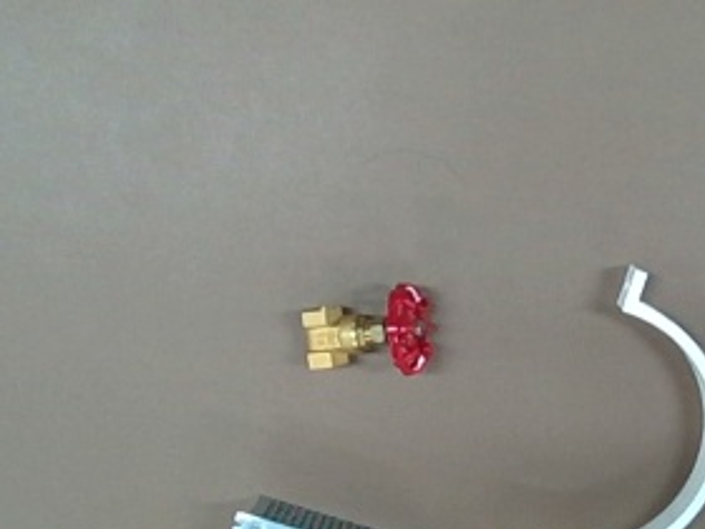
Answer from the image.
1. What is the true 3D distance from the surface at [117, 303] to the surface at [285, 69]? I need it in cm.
Approximately 16.9 centimetres.
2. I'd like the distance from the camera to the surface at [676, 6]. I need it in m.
It's 0.556 metres away.
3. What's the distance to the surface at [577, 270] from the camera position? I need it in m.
The depth is 0.570 metres.
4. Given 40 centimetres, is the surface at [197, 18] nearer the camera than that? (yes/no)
no
